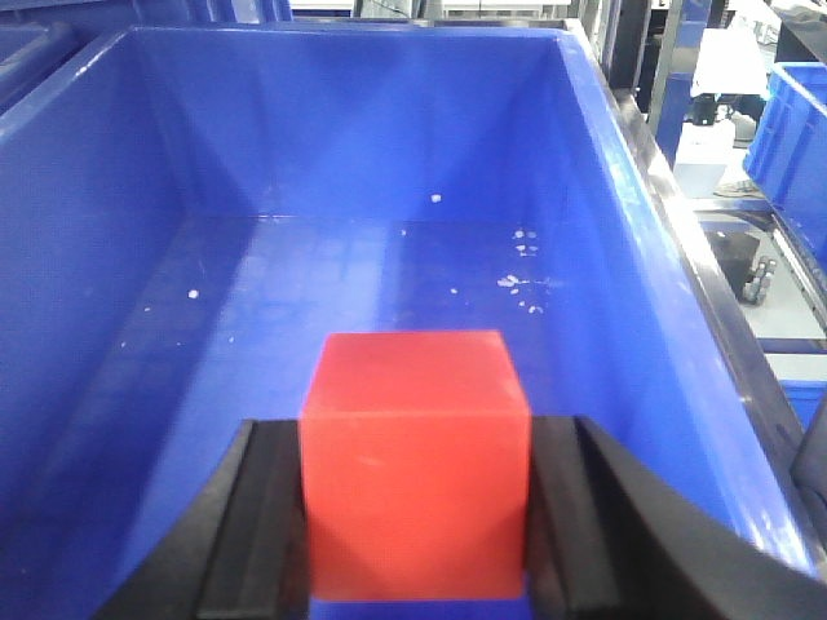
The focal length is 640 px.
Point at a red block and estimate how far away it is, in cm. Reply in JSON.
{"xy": [415, 425], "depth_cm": 9.7}
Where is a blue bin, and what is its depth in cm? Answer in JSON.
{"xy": [248, 193], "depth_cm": 58.0}
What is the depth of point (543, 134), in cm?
50.6
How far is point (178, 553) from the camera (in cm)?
7.9
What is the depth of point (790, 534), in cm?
17.6
